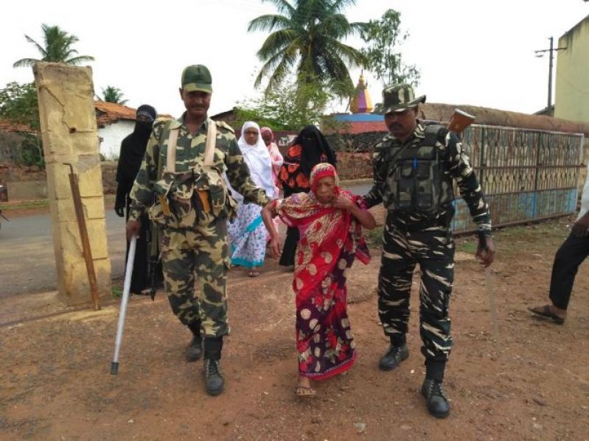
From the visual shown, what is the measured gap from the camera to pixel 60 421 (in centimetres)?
242

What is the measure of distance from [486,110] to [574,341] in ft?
15.5

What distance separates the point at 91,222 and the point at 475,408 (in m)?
3.40

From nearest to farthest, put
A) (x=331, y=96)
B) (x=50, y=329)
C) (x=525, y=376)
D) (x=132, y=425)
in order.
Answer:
(x=132, y=425), (x=525, y=376), (x=50, y=329), (x=331, y=96)

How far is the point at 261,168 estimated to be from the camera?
549 centimetres

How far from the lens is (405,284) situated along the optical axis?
280 cm

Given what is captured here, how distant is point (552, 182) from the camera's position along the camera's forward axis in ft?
28.4

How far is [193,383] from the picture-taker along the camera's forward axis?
279cm

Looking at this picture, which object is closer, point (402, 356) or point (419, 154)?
point (419, 154)

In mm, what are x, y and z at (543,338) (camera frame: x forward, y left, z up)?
(3515, -1933, -915)

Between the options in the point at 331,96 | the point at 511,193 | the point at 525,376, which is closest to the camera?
the point at 525,376

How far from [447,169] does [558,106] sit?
20.6 metres

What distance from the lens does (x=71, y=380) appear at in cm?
283

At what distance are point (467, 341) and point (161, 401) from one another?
2.23 m

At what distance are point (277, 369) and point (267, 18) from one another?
940 inches

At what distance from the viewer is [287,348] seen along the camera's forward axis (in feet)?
10.8

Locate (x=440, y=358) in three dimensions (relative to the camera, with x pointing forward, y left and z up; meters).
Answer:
(2.55, -0.82, -0.78)

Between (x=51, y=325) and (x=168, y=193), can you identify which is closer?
(x=168, y=193)

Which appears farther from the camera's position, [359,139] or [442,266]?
[359,139]

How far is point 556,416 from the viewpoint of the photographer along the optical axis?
2.48 metres

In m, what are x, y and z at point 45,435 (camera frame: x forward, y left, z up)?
(2.31, 1.27, -1.10)

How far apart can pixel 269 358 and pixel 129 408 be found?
0.97 metres

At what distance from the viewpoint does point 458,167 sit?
8.30 feet
